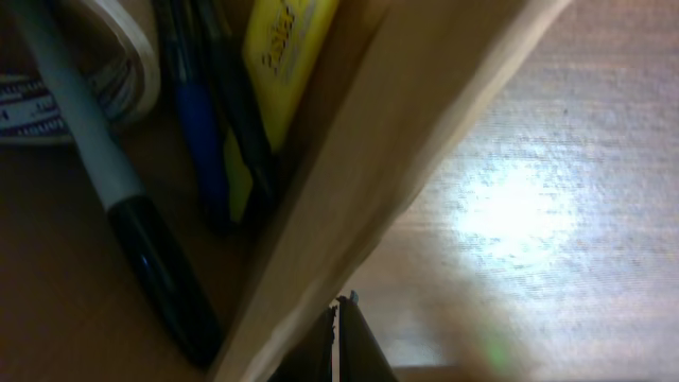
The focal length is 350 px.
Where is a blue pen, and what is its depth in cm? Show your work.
Position in the image: (204, 137)
Opposite edges: (180, 118), (214, 109)
Apparent size = √((214 − 180)² + (118 − 109)²) = 35 px
True size ≈ 1.3 cm
Distance from the camera = focal length × true size / apparent size = 350 × 1.3 / 35 = 13.0 cm
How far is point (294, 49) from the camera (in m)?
0.117
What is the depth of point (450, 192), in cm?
15.9
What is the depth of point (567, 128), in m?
0.146
